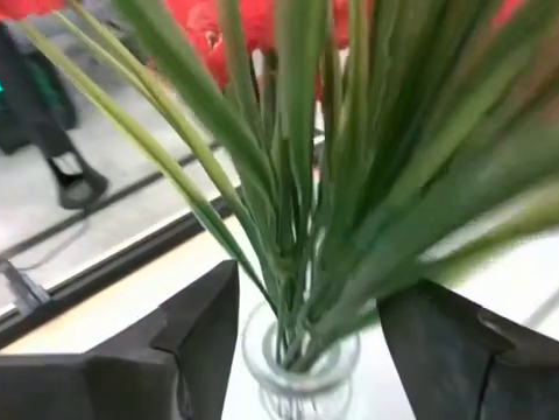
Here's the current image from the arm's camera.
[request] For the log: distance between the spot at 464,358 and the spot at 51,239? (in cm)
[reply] That's roughly 204.4 centimetres.
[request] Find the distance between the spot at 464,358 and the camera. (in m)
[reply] The camera is 0.065 metres from the spot at 464,358.
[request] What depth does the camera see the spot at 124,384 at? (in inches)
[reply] Depth: 1.6 inches.
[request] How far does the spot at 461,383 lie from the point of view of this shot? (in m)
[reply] The camera is 0.066 metres from the spot at 461,383.
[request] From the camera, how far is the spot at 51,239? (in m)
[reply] Roughly 1.771 metres from the viewpoint.
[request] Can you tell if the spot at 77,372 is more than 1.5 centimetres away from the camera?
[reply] yes
